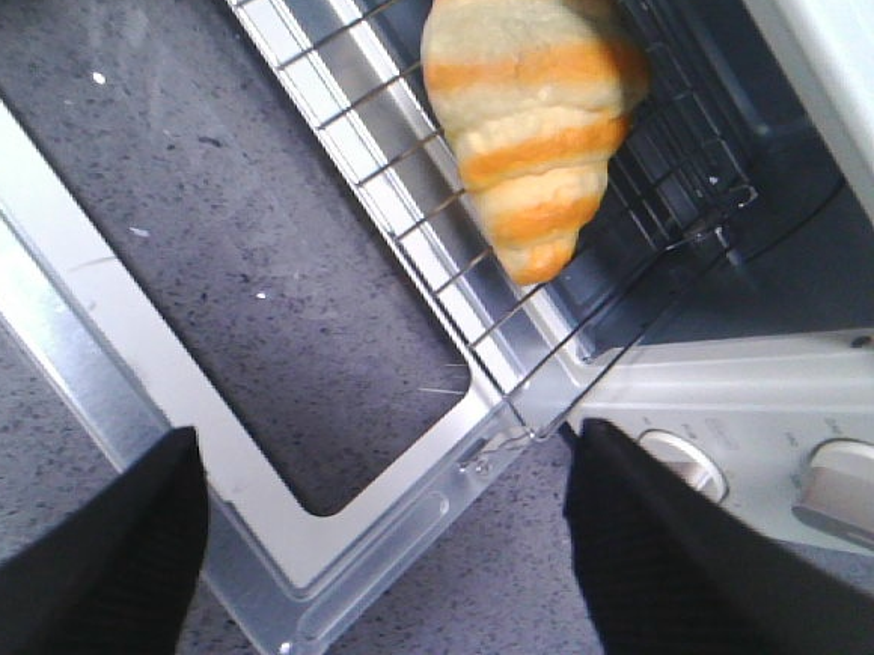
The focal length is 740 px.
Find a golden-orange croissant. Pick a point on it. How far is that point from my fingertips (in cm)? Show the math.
Where the fingertips would meet: pixel (402, 478), depth ≈ 11.7 cm
Golden-orange croissant: pixel (537, 76), depth ≈ 22.7 cm
Ahead = object depth - fingertip depth = 22.7 - 11.7 = 11.0 cm
Right of the fingertips ≈ 4.2 cm
Down from the fingertips ≈ -9.4 cm
Distance = √(ahead² + right² + down²) = √(11.0² + 4.2² + (-9.4)²) = 15.1 cm
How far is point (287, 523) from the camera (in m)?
0.263
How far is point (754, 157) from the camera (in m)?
0.374
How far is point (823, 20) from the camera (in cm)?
16.8
